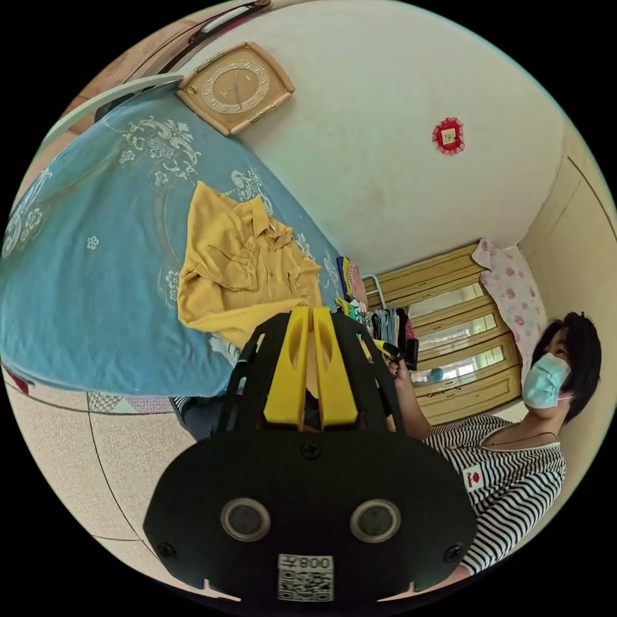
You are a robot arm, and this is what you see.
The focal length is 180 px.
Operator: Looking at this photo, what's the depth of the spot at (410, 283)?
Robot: About 171.9 cm
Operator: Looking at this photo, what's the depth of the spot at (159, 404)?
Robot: About 52.5 cm
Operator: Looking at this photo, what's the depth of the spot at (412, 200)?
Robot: About 96.6 cm
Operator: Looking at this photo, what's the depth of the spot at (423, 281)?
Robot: About 163.9 cm
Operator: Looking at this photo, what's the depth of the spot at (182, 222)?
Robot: About 28.3 cm
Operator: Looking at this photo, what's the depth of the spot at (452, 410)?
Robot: About 127.2 cm
